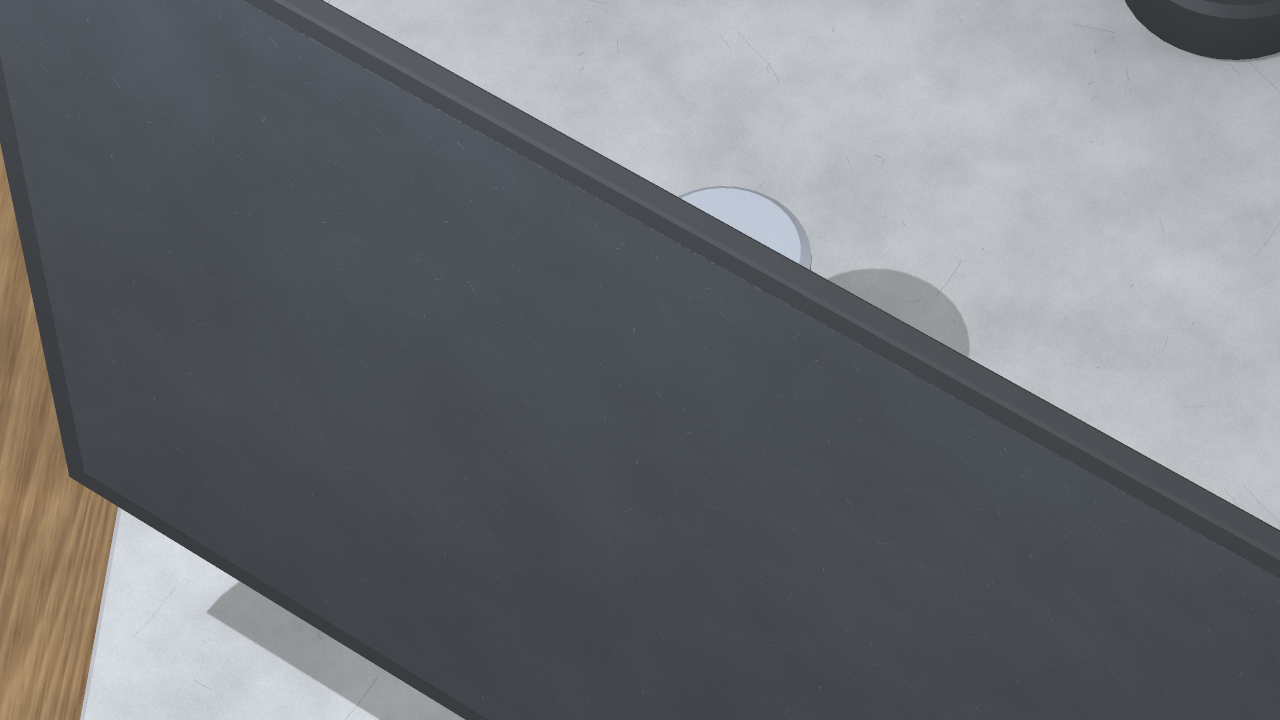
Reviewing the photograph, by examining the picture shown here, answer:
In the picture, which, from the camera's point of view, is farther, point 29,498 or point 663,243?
point 29,498

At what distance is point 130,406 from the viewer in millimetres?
1552

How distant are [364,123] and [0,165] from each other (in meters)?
1.419

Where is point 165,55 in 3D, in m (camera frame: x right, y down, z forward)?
(-0.141, -0.091, 1.358)

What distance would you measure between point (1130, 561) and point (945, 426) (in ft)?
0.203

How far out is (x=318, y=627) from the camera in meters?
1.589

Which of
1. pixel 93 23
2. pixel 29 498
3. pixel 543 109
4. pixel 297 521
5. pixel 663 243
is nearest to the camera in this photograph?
pixel 663 243

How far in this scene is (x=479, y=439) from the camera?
1.411 metres

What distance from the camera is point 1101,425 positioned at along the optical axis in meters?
1.809

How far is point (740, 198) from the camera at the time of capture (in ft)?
5.653

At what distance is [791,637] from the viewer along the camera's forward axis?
1378 mm

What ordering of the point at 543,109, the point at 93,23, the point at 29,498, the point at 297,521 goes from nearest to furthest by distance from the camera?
the point at 93,23 → the point at 297,521 → the point at 543,109 → the point at 29,498

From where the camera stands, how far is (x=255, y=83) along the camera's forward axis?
4.384 ft

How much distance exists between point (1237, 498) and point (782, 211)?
8.77 inches

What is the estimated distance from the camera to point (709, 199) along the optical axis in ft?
5.653

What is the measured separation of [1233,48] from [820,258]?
201 millimetres

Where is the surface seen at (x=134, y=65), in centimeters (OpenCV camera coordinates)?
(-15.2, -8.9, 137.4)

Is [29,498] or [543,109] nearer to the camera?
[543,109]

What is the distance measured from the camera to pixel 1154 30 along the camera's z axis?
6.286 feet

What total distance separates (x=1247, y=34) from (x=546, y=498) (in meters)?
0.588

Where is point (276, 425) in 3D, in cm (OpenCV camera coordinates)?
(-11.9, 2.1, 149.3)

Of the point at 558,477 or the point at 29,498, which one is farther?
the point at 29,498
